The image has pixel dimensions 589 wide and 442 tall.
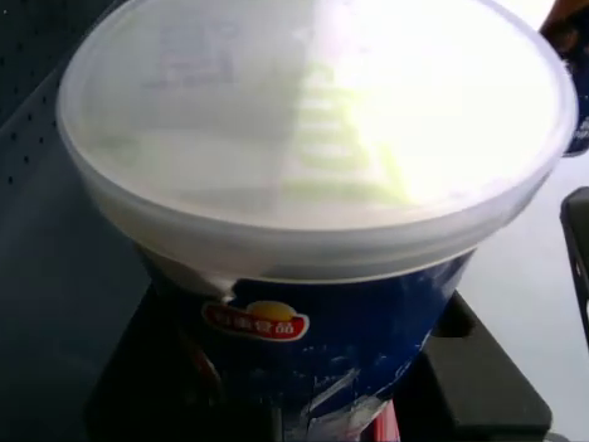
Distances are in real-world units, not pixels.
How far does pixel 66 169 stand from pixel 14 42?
10.9cm

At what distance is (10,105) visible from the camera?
0.325 metres

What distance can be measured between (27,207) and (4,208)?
1.7cm

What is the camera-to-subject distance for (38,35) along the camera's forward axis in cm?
35.3

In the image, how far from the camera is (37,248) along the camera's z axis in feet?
0.984

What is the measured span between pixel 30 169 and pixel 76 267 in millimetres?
123

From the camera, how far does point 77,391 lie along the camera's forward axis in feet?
0.768

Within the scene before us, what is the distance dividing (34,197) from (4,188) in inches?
0.90

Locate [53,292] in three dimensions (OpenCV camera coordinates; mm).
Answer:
(-169, 50, 276)

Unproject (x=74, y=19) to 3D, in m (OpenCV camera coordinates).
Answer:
(-0.222, -0.204, 0.405)

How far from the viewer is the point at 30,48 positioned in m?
0.344

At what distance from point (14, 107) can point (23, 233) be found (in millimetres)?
109

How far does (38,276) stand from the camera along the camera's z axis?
28.4 centimetres

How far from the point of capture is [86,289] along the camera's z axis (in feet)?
0.915

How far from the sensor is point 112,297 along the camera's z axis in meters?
0.276

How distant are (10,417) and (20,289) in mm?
90

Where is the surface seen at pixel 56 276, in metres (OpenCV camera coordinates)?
(-0.172, 0.040, 0.285)

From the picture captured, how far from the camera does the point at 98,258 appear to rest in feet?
0.973
